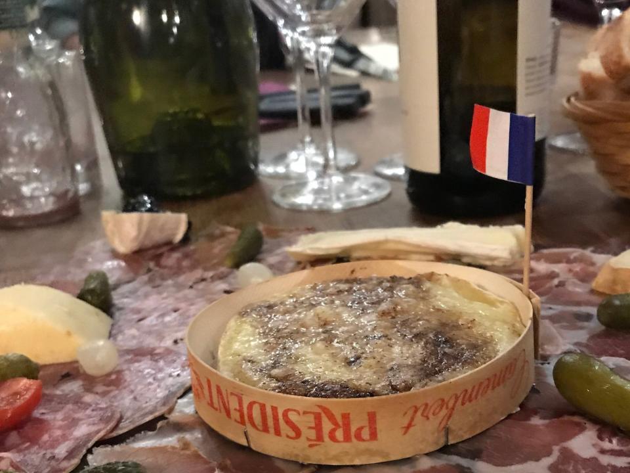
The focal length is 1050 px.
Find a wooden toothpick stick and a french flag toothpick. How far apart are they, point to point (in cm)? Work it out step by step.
Wooden toothpick stick: pixel (528, 240), depth ≈ 36.4 cm
French flag toothpick: pixel (507, 158), depth ≈ 34.8 cm
Offset in the image plane ≈ 2.9 cm
Depth offset = 36.4 − 34.8 = 1.6 cm
Total distance = √(offset in the image plane² + depth offset²) = √(2.9² + 1.6²) = 3.3 cm
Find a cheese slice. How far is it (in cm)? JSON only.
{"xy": [417, 244], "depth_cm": 42.9}
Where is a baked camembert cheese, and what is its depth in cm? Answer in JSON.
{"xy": [367, 336], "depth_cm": 35.3}
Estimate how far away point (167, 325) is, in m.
0.421
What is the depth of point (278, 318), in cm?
37.2
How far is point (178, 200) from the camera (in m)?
0.605
